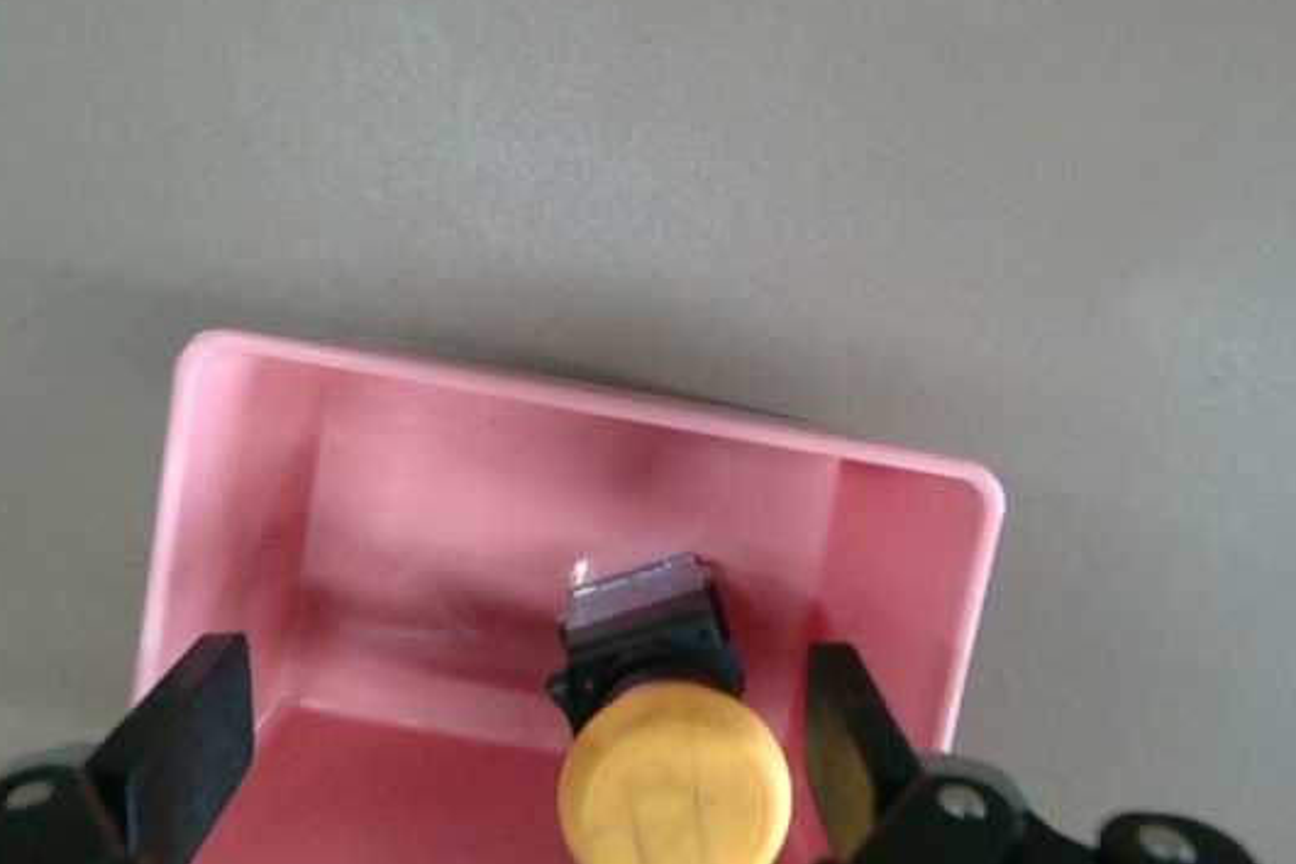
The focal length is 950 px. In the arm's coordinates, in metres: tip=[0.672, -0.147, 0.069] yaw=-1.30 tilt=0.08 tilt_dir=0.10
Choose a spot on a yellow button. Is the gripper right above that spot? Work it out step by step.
Yellow button: pixel (677, 794)
Spot straight below the gripper: (549, 553)
Offset right in the picture ≈ 0.023 m
Offset up in the picture ≈ -0.018 m
Picture right, in the arm's axes = (cos(yaw), sin(yaw)) = (cos(-1.30), sin(-1.30)) = (0.267, -0.964)
Picture up, in the arm's axes = (-sin(yaw), cos(yaw)) = (0.964, 0.267)
Move = offset right * picture right + offset up * picture up = 0.023 * (0.267, -0.964) + (-0.018) * (0.964, 0.267) = (-0.011, -0.027) m
New position = tip + move = (0.672, -0.147) + (-0.011, -0.027) = (0.661, -0.174) m
Distance to move = sqrt((-0.011)^2 + (-0.027)^2) = 0.029 m
Lined up (within 0.02 m)? 0.029 >= 0.02, so no
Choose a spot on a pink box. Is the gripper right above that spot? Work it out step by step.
Pink box: pixel (384, 513)
Spot straight below the gripper: (549, 553)
Offset right in the picture ≈ -0.041 m
Offset up in the picture ≈ 0.010 m
Picture right, in the arm's axes = (cos(yaw), sin(yaw)) = (cos(-1.30), sin(-1.30)) = (0.267, -0.964)
Picture up, in the arm's axes = (-sin(yaw), cos(yaw)) = (0.964, 0.267)
Move = offset right * picture right + offset up * picture up = -0.041 * (0.267, -0.964) + 0.010 * (0.964, 0.267) = (-0.001, 0.042) m
New position = tip + move = (0.672, -0.147) + (-0.001, 0.042) = (0.671, -0.105) m
Distance to move = sqrt((-0.001)^2 + 0.042^2) = 0.042 m
Lined up (within 0.02 m)? 0.042 >= 0.02, so no
